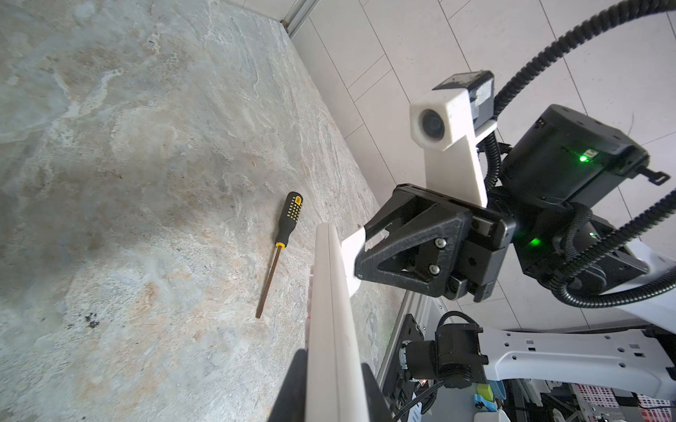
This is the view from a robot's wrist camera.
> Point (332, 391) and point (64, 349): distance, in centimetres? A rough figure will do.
Best guess: 24 centimetres.
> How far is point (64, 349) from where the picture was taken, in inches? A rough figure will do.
Depth: 6 inches.
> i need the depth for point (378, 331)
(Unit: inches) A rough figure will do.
It's 19 inches away.
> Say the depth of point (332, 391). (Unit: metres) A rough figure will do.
Looks like 0.06 metres.
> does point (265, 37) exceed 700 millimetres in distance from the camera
no
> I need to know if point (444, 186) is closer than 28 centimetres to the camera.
yes
